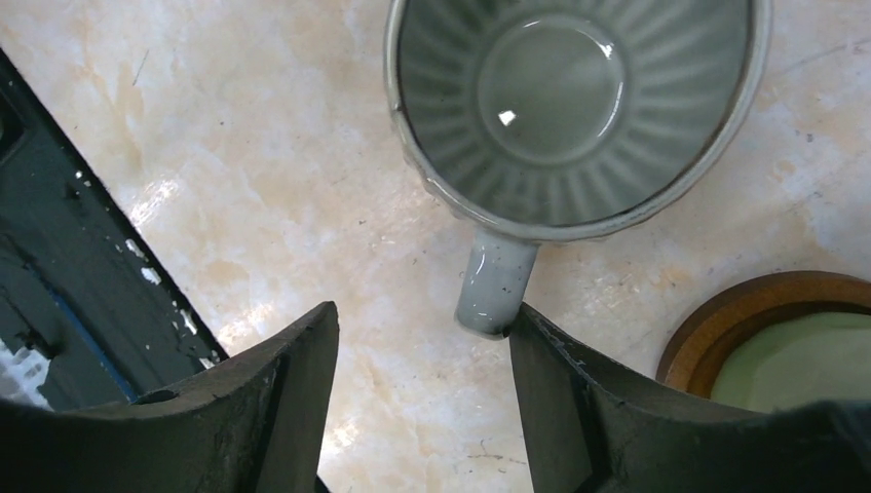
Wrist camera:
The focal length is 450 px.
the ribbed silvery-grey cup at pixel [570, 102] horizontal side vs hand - right
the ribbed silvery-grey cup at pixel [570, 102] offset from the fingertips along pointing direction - 0.073 metres
